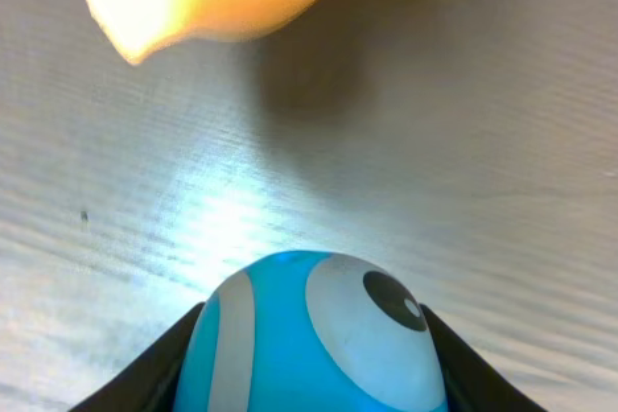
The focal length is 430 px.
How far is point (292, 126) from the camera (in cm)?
16.3
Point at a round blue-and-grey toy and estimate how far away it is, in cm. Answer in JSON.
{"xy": [312, 341], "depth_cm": 6.6}
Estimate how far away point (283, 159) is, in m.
0.167
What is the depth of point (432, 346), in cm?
7.2
